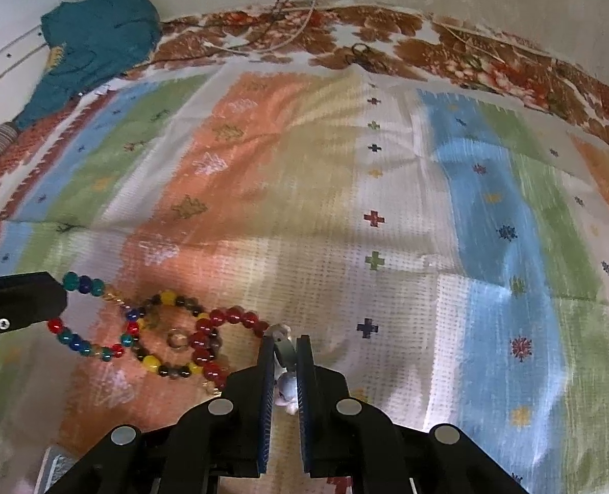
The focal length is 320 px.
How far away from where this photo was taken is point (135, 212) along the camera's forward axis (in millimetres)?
311

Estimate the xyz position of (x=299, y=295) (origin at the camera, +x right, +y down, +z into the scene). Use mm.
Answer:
(-4, 39, 250)

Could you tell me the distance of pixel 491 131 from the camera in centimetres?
40.2

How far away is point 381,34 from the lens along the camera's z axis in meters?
0.595

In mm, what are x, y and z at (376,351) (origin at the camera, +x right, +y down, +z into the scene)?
(54, 76, 218)

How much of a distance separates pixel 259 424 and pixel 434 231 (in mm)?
260

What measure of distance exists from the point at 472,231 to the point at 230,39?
2.252ft

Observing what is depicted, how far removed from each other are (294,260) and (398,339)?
106 mm

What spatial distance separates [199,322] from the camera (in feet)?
0.733

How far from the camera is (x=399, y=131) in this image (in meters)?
0.383

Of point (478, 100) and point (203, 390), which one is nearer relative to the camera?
point (203, 390)

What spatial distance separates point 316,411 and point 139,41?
931mm

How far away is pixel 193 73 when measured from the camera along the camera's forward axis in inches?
20.90

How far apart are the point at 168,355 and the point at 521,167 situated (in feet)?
1.562

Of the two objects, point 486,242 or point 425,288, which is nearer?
point 425,288

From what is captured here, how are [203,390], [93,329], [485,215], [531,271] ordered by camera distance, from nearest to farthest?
[203,390], [93,329], [531,271], [485,215]

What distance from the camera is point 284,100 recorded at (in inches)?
17.11

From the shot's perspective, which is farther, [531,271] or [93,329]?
[531,271]

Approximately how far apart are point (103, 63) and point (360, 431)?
2.976 feet

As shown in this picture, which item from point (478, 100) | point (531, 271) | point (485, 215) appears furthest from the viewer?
point (478, 100)

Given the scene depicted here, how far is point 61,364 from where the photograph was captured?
0.656 feet

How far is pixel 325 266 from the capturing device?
0.258m

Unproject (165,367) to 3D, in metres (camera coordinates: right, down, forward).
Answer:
(-0.107, 0.092, 0.212)
